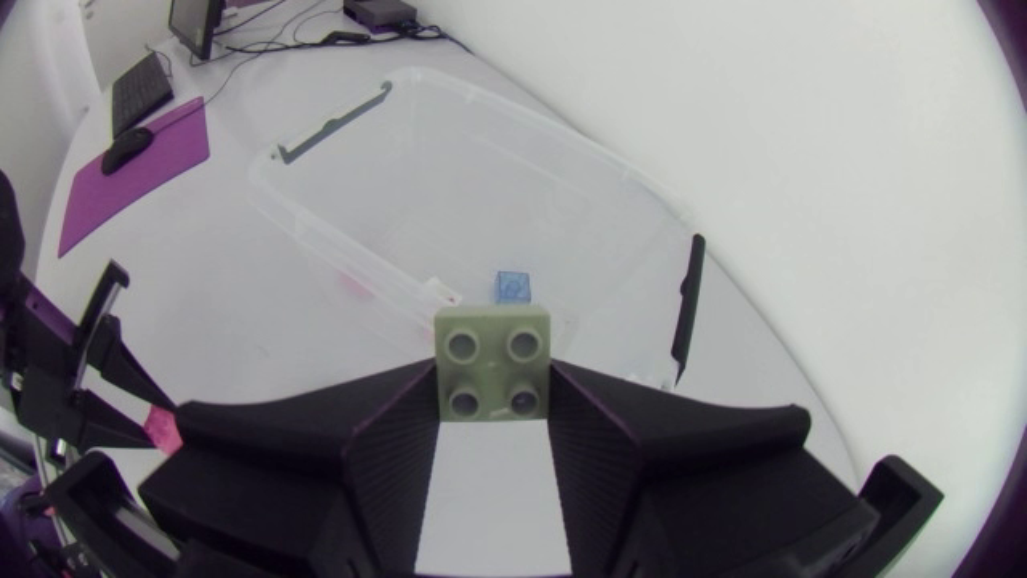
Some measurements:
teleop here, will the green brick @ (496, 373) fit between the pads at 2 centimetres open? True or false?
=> False.
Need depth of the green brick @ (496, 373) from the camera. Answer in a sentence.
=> The range from the camera to the green brick @ (496, 373) is 9.6 centimetres.
